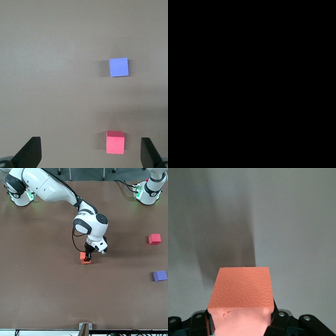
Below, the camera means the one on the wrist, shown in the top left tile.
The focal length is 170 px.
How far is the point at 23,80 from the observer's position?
66.5 cm

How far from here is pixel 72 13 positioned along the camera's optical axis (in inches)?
24.69

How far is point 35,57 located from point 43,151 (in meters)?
0.367

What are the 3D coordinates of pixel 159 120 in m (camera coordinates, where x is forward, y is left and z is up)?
(0.624, -0.288, -0.141)

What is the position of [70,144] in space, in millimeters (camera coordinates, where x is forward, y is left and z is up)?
(667, 50, -234)

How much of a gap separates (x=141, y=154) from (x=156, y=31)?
0.564 metres

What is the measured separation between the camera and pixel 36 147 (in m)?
0.148

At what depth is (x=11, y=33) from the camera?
656 millimetres

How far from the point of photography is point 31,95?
666mm

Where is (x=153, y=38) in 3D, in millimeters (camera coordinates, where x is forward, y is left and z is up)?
(604, -257, 168)

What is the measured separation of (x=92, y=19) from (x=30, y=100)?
1.258ft

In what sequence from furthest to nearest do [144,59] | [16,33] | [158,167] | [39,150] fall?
1. [16,33]
2. [144,59]
3. [39,150]
4. [158,167]

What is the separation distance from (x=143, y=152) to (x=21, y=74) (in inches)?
23.74

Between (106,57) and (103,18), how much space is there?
0.464 ft

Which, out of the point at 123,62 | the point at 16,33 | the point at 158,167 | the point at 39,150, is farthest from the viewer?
the point at 16,33

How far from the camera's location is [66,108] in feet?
2.154

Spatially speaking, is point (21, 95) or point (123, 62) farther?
point (21, 95)

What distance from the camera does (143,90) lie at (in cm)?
62.2

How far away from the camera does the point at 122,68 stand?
1.860 feet

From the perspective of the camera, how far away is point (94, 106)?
64.5cm

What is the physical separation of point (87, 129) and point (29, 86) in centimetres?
27.4

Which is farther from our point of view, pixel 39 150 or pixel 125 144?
pixel 125 144

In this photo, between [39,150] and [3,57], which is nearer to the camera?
[39,150]
